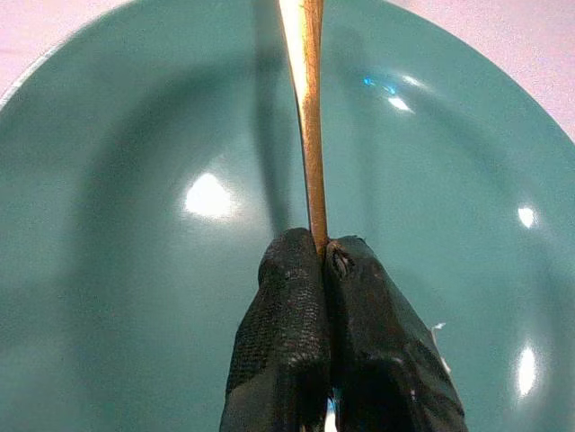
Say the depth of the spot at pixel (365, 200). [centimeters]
14.0
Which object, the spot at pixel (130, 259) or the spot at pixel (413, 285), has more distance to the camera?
spot at pixel (413, 285)
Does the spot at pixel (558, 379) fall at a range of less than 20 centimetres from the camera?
yes
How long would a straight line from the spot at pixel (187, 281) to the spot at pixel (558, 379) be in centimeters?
13.3
